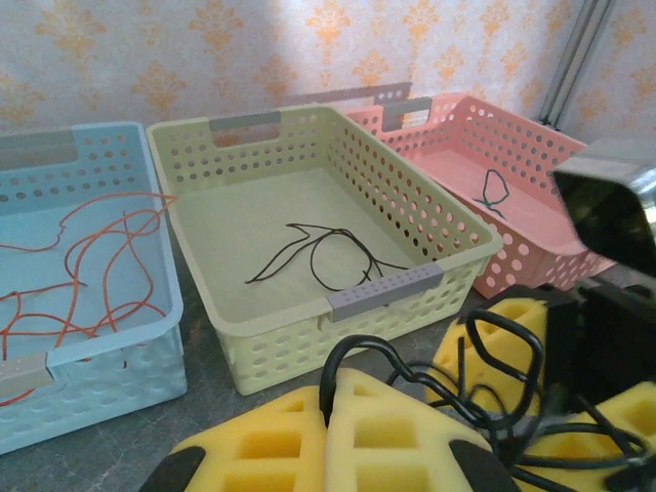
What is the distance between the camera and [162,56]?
1.446 feet

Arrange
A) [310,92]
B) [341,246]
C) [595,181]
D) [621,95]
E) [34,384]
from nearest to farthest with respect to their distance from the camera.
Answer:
1. [595,181]
2. [34,384]
3. [341,246]
4. [310,92]
5. [621,95]

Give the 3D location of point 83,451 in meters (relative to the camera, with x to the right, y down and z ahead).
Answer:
(-0.142, 0.122, 0.237)

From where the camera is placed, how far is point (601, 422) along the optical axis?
0.392 ft

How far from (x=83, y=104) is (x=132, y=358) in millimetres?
343

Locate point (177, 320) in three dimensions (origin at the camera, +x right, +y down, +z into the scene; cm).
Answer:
(-7.7, 3.9, 21.2)

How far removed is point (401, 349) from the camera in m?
0.309

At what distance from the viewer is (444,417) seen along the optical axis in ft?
0.214

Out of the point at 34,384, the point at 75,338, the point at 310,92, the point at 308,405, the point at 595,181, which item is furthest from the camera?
the point at 310,92

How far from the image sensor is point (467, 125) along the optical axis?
1.810 feet

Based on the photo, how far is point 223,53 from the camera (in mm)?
467

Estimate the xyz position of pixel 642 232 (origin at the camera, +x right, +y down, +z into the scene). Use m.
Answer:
(0.106, -0.005, 0.132)

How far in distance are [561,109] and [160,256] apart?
0.772m

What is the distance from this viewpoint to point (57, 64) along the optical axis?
0.402 m

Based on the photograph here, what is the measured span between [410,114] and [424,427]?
0.506 metres

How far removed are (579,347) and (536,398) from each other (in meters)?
0.029

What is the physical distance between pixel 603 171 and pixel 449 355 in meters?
0.093

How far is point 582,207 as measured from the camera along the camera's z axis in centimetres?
15.0

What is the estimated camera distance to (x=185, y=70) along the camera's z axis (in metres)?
0.459

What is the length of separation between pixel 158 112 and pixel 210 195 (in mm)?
121

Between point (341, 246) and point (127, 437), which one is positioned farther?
point (341, 246)

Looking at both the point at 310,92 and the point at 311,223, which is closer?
the point at 311,223
